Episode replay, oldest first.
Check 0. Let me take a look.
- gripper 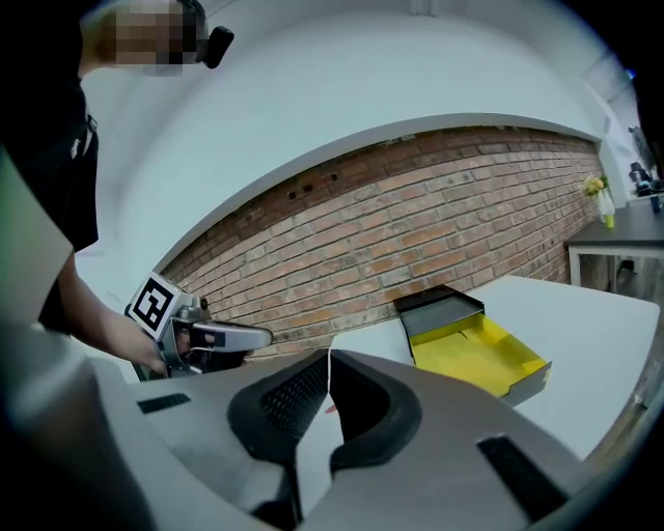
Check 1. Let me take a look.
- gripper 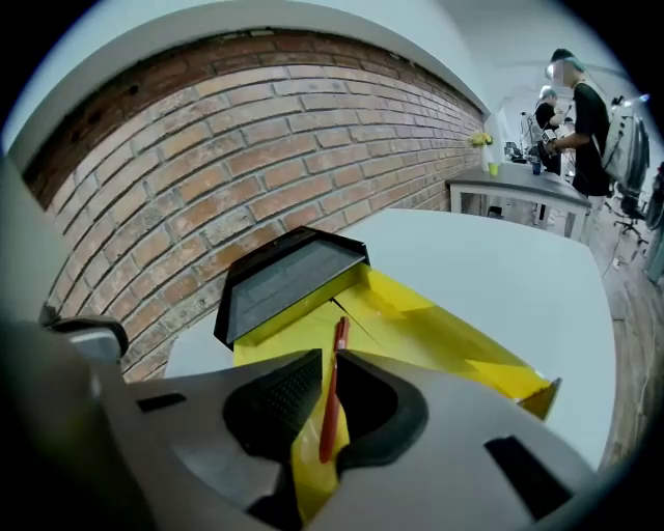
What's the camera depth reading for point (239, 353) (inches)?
Approx. 5.9 in
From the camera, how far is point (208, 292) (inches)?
Approx. 13.1 in
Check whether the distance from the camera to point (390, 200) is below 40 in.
Yep
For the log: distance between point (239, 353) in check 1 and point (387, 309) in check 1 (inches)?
Approx. 7.2 in
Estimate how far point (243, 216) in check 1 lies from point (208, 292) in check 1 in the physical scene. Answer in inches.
Approx. 8.2 in
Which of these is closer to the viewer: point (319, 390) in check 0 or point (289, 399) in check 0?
Point (289, 399) in check 0
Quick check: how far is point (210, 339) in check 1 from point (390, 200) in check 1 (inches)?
Approx. 27.2 in
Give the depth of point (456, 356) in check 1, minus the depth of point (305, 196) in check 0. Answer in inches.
-19.8 in
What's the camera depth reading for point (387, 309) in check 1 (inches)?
Approx. 7.3 in
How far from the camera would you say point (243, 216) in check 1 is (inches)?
Approx. 12.9 in
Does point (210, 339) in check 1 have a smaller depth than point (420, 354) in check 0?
Yep
